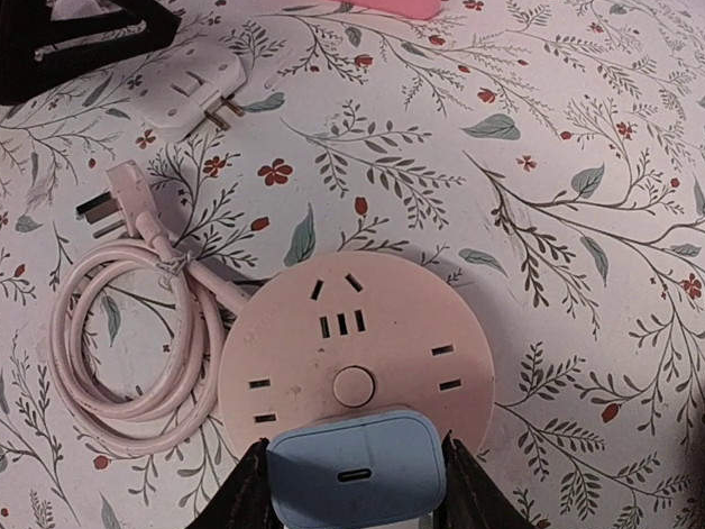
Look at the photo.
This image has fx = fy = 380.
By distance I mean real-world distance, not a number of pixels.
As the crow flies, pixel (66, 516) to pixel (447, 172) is 10.8 in.
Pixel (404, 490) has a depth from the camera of 3.0 in.
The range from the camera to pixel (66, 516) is 5.3 in.
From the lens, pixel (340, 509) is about 3.0 in away.
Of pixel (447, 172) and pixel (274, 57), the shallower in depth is pixel (447, 172).
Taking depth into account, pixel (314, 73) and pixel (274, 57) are 1.3 in apart.
